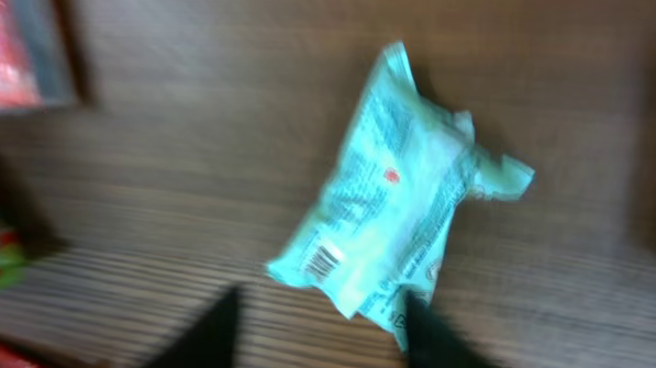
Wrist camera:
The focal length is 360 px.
Question: Would the packet at pixel (364, 251) remain out ahead of the end effector after it moves 1 inch forward? Write 1 for yes and 0 for no.
Answer: 1

Question: how much do we shift the wrist sideways to center the fingers on the packet at pixel (364, 251)
In inches, please.
Answer: Lining my fingers up with the packet at pixel (364, 251) takes a sideways move of 0.7 inches to the right.

